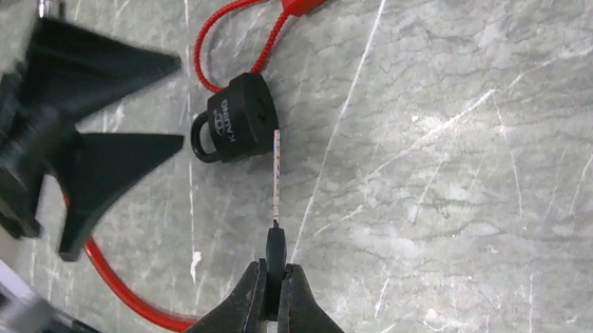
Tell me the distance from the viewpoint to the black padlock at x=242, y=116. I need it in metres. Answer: Depth: 0.325 metres.
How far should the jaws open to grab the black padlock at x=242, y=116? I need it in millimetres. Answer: About 55 millimetres across.
